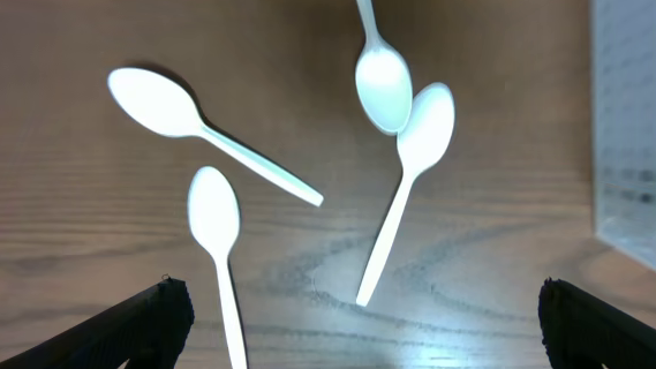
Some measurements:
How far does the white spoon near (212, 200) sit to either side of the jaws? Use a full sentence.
Laterally, the white spoon near (212, 200) lies away from the gripper tips by 10.8 centimeters to the left.
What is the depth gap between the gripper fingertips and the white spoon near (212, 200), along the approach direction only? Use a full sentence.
Only counting the approach direction, the white spoon near (212, 200) is forward of the fingertip plane by 16.5 centimeters.
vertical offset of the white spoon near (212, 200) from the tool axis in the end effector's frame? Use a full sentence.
The TCP, moving up or down in the gripper's own frame to center on the white spoon near (212, 200), needs to go 7.0 centimeters down.
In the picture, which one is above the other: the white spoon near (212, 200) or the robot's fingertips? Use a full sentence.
In the picture, the white spoon near (212, 200) is above the robot's fingertips.
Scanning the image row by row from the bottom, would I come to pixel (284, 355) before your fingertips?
Yes.
